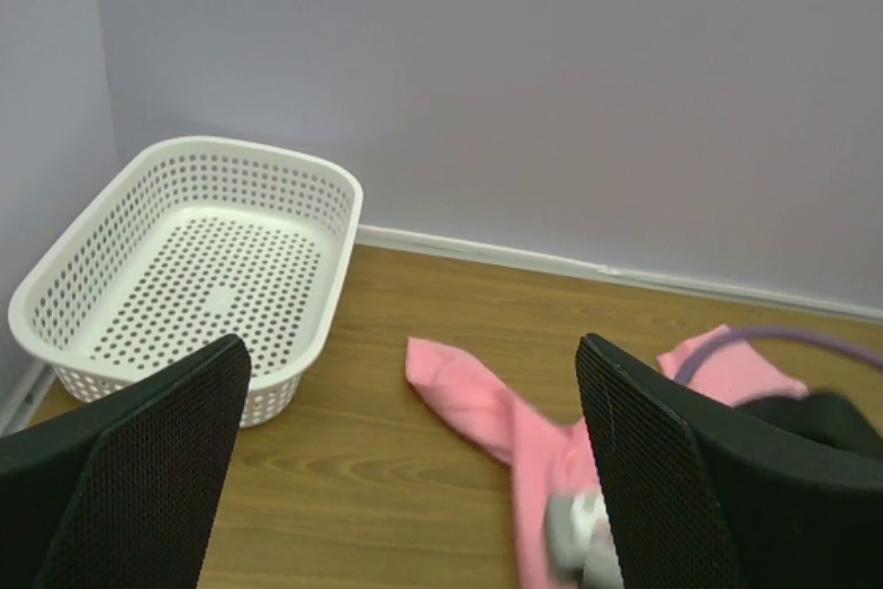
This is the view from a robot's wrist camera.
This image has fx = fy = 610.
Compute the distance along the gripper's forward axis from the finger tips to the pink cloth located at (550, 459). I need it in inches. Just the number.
5.4

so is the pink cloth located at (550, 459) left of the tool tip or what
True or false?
false

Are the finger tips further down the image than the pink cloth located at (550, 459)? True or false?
false

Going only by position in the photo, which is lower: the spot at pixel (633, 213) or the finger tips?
the finger tips

